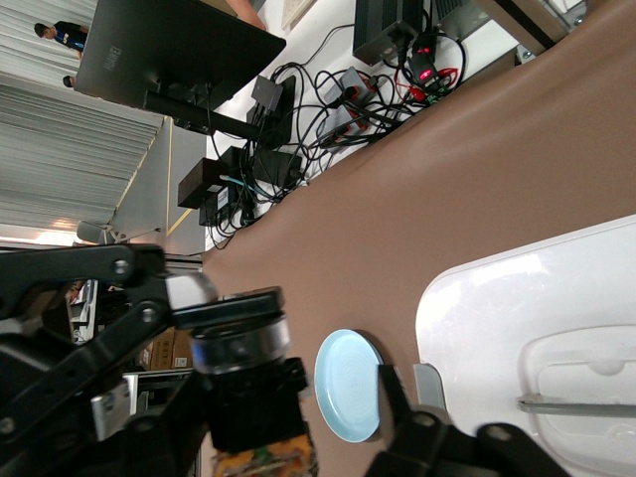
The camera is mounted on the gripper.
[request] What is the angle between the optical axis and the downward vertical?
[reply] 54 deg
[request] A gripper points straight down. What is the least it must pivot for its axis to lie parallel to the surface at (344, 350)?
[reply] 82 deg
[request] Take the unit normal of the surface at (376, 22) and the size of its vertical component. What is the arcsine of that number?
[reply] 88 deg
